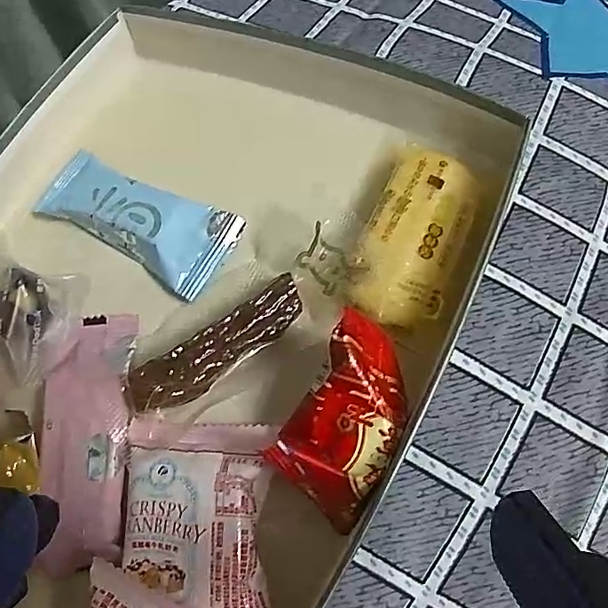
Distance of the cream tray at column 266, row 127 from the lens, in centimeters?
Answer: That's 21.7 centimeters.
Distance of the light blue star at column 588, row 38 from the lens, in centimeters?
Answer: That's 21.7 centimeters.
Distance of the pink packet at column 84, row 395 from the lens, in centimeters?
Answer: That's 17.9 centimeters.
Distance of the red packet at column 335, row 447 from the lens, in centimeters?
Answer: That's 14.8 centimeters.
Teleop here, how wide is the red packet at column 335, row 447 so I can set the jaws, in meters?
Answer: 0.030 meters, roughly.
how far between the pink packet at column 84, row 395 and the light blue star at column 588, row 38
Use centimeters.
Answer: It's about 29.0 centimeters.
